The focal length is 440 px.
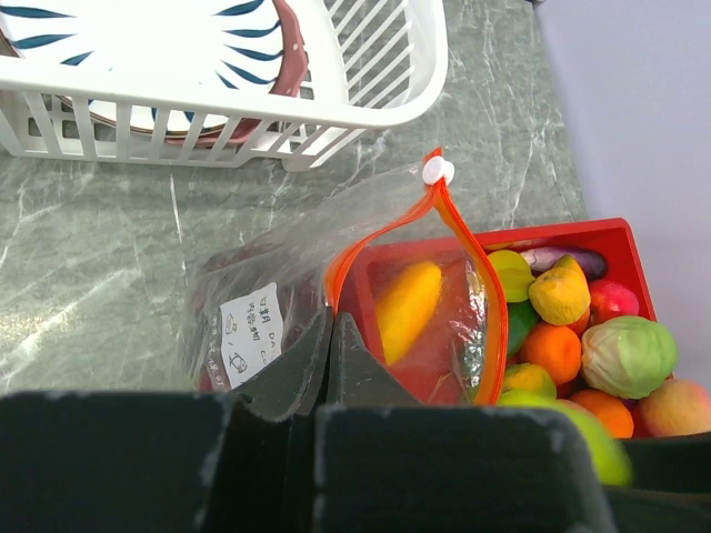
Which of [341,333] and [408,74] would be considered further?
[408,74]

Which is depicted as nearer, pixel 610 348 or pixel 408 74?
pixel 408 74

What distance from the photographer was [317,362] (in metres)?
0.097

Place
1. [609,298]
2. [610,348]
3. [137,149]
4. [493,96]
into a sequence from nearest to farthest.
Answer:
[137,149] < [610,348] < [609,298] < [493,96]

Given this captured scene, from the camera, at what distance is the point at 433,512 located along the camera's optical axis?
0.093 feet

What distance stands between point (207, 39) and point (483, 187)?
0.372 meters

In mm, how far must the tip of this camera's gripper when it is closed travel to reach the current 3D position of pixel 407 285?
262

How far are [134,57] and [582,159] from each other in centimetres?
64.9

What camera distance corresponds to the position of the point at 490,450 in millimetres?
31

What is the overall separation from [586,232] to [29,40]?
0.570 m

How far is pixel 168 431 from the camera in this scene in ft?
0.104

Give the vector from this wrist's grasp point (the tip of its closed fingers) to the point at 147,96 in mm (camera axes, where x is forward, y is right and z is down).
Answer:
(78, -103, -109)

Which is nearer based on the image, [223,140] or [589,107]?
[223,140]

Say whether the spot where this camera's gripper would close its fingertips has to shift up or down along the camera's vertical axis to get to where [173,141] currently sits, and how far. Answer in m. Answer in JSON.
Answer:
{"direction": "up", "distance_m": 0.113}

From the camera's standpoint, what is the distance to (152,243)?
36.4 centimetres

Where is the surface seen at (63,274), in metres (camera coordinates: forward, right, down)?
(0.329, -0.222, 0.004)

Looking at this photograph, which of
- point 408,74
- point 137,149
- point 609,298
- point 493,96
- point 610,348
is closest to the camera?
point 137,149

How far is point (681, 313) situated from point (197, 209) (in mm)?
658

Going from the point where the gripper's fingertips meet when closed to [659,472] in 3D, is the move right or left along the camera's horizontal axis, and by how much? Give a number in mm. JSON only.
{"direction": "right", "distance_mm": 194}

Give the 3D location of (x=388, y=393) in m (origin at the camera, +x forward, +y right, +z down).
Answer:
(0.080, 0.006, 0.023)

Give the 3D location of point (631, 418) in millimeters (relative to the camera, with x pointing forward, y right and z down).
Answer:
(503, 324, 174)

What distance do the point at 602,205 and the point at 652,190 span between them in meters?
0.071

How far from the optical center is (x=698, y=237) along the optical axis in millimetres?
585

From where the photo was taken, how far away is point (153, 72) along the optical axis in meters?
0.325

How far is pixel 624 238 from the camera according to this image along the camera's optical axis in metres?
0.567

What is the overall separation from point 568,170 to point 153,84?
2.052 ft

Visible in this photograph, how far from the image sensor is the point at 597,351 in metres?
0.485
